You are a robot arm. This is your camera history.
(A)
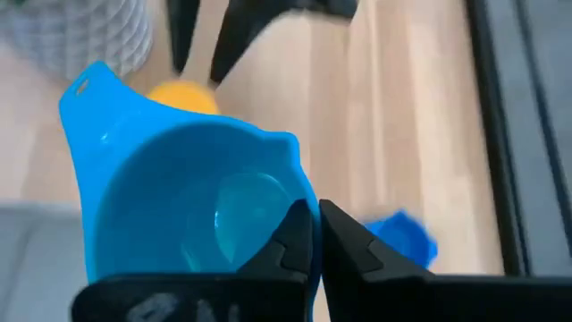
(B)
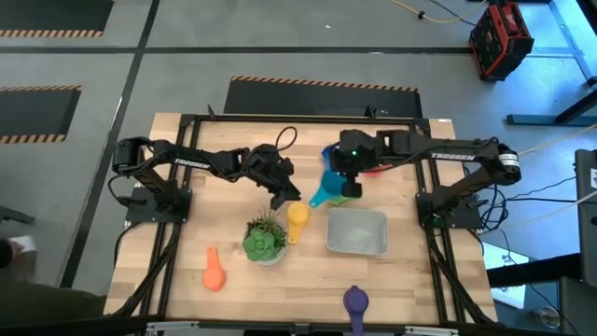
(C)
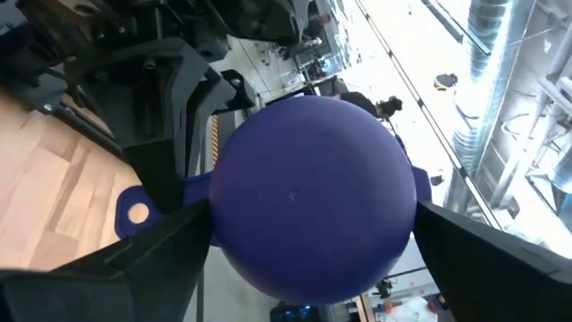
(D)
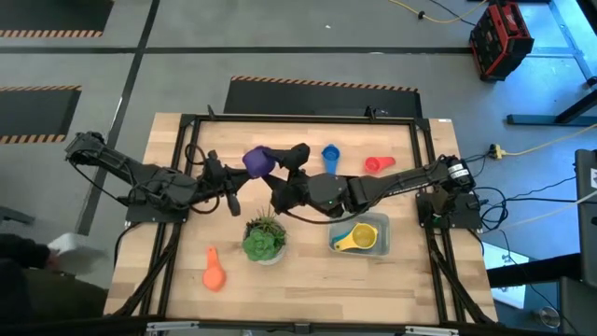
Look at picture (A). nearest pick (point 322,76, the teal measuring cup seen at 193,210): the teal measuring cup seen at 193,210
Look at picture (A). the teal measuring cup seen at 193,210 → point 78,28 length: 0.211 meters
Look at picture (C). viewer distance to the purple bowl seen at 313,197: 0.085 meters
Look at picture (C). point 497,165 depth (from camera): 3.738 meters
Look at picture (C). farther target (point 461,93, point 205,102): point 461,93
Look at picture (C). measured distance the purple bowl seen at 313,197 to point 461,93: 4.490 meters
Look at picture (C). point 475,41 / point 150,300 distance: 4.238 meters
